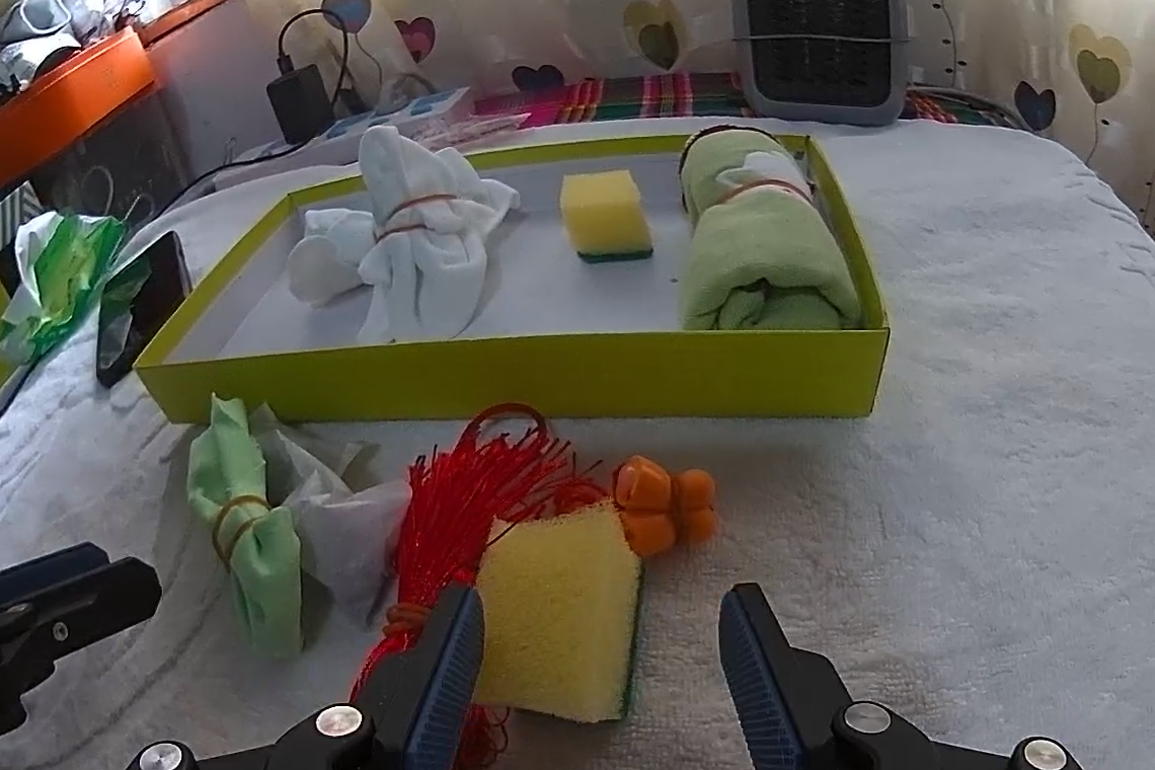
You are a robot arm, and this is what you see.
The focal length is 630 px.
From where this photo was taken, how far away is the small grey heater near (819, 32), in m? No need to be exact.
0.32 m, roughly.
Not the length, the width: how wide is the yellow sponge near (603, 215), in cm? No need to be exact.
About 3 cm across.
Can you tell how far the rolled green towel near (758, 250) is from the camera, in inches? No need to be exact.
Close to 7 in.
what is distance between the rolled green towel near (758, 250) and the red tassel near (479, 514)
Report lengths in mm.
Somewhere around 105 mm.
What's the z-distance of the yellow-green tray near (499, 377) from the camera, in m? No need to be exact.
It's about 0.18 m away.
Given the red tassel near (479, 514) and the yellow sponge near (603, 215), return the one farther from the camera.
That's the yellow sponge.
